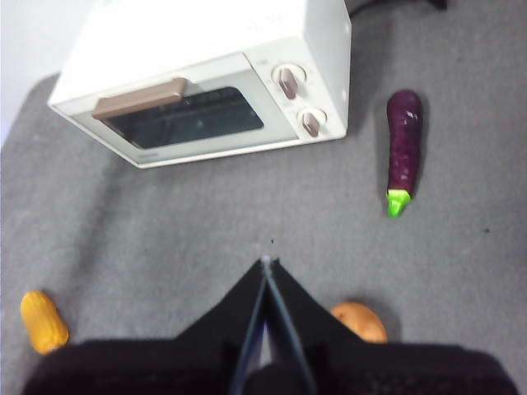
| fingertip line-up move for the eggplant at (405, 106) | Right: 6.6 in, then up: 0.4 in |
| end effector to the eggplant at (405, 106) axial | 13.7 in |
